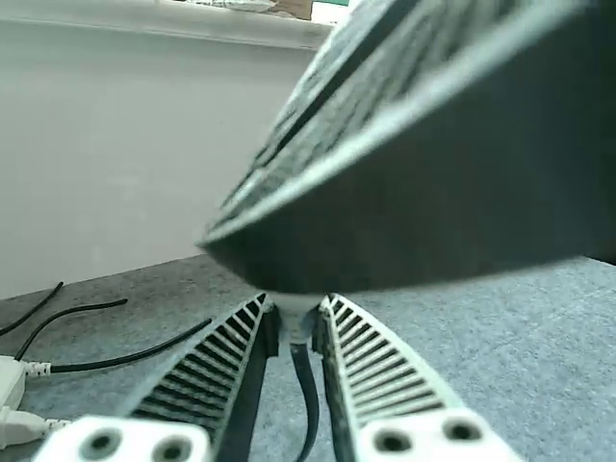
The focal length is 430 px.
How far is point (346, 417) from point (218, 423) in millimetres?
24

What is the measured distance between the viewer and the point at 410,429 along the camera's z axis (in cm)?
7.3

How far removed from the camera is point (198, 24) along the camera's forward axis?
0.410 metres

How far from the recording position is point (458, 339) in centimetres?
38.8

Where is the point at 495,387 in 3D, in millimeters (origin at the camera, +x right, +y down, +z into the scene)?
(142, 118, 332)

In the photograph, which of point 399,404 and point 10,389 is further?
point 10,389

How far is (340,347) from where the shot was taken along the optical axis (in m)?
0.100

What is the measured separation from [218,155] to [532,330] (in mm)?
369

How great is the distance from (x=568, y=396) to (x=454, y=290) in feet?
0.535

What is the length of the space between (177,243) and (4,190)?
171mm

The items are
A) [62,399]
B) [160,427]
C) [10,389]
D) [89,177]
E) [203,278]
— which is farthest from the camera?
[203,278]

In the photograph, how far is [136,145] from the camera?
0.433 meters

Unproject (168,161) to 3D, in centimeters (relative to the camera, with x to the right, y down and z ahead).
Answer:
(-14.6, -7.4, 45.8)

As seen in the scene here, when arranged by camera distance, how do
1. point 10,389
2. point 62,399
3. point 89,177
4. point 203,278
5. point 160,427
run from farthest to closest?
point 203,278
point 89,177
point 62,399
point 10,389
point 160,427

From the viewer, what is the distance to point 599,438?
290 millimetres

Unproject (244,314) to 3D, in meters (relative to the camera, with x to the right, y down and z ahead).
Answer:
(-0.017, 0.022, 0.116)

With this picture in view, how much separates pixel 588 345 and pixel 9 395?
0.453 metres

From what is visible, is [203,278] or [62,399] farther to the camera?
[203,278]

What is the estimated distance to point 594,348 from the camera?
15.31 inches

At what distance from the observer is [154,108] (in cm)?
43.3

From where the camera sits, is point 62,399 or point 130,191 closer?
point 62,399

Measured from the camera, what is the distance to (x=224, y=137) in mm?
490
